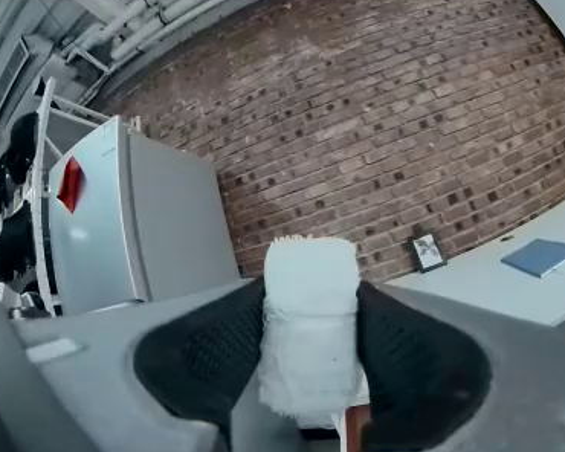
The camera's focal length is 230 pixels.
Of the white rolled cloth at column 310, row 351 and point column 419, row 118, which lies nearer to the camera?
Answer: The white rolled cloth at column 310, row 351 is nearer.
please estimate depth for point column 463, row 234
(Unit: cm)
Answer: About 80.2cm.
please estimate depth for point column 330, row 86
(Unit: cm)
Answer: Around 94.2cm.
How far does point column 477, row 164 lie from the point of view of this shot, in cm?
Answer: That's 75.4cm.
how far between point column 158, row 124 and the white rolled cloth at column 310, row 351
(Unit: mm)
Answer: Estimated: 1623mm.
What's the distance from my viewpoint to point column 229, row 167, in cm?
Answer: Its depth is about 114.4cm.
